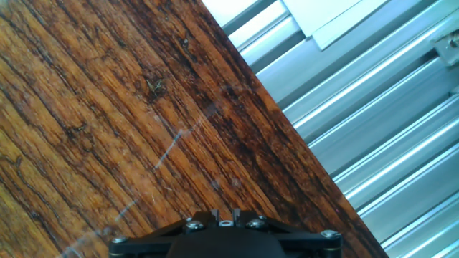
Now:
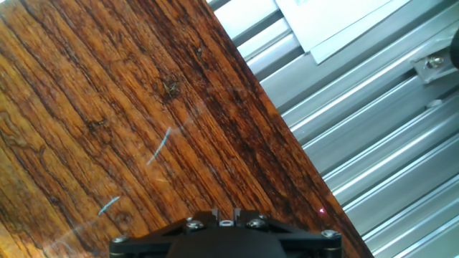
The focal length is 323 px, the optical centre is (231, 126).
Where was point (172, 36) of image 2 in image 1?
[154, 27]
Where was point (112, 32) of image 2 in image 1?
[87, 27]
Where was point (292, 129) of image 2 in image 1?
[295, 125]
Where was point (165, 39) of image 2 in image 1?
[146, 31]
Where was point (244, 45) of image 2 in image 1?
[236, 33]
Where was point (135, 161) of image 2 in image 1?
[121, 169]
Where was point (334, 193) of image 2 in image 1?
[347, 196]
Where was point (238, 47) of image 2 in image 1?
[229, 36]
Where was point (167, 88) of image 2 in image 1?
[151, 86]
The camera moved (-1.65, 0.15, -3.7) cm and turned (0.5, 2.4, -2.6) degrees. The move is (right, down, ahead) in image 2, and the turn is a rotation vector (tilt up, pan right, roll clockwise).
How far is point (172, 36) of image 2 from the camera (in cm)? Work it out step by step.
Same point in image 1: (154, 27)
Lens distortion: small
Without the rotation = (154, 27) rotated by (-0.5, -2.4, 2.6) degrees = (144, 25)
Shift in x = 144 - 172 = -28 px
Pixels from centre = 144 - 231 = -87 px
Depth = (focal length × move right - pixels from centre × move ahead) / shift = (323 × (-1.65) - (-87) × (-3.7)) / (-28) = (-532.95 - 321.9) / (-28) = -854.85 / (-28) = 30.5 cm
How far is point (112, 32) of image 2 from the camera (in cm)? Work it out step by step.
Same point in image 1: (87, 27)
Lens distortion: small
Without the rotation = (87, 27) rotated by (-0.5, -2.4, 2.6) degrees = (76, 21)
Shift in x = 76 - 112 = -36 px
Pixels from centre = 76 - 231 = -155 px
Depth = (focal length × move right - pixels from centre × move ahead) / shift = (323 × (-1.65) - (-155) × (-3.7)) / (-36) = (-532.95 - 573.5) / (-36) = -1106.45 / (-36) = 30.7 cm
